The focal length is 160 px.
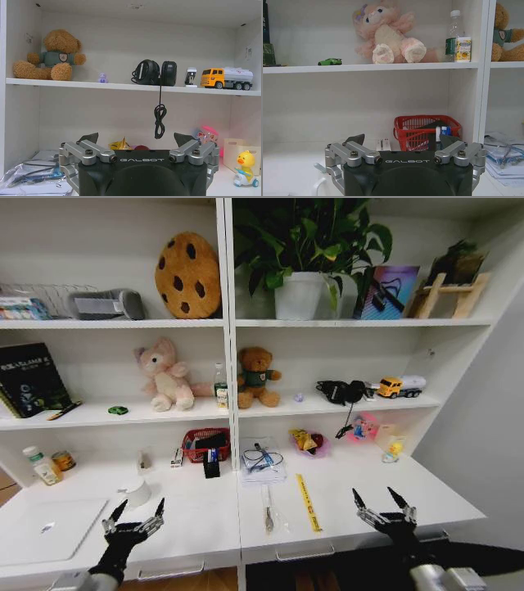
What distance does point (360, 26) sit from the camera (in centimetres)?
62.1

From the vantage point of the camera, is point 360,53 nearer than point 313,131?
Yes

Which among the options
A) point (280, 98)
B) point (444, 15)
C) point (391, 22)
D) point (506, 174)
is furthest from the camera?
point (280, 98)

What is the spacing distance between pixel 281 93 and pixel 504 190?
2.952 feet

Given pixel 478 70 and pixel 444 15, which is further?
pixel 444 15

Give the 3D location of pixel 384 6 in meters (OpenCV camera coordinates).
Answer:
(-0.036, -0.342, 0.586)

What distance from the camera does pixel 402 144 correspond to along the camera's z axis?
0.600 meters

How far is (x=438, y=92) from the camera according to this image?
28.96 inches

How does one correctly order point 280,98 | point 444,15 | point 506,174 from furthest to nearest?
point 280,98 > point 444,15 > point 506,174

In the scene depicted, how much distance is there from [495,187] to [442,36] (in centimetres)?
57.9

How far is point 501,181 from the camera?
1.526 ft

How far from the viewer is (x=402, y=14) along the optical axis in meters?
0.668

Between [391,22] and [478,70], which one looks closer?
[478,70]

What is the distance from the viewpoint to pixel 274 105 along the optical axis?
2.388 feet

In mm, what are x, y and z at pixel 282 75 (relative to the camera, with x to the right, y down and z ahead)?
(-494, -112, 703)

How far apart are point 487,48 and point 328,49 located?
1.973ft

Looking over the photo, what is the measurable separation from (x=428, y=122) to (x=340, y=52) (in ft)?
1.654

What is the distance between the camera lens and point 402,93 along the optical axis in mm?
732

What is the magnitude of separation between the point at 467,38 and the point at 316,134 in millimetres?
742

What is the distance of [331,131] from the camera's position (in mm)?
757

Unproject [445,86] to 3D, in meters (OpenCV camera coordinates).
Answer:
(0.235, -0.062, 0.732)

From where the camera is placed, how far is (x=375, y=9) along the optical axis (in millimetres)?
576

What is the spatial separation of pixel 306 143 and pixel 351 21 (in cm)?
58.2
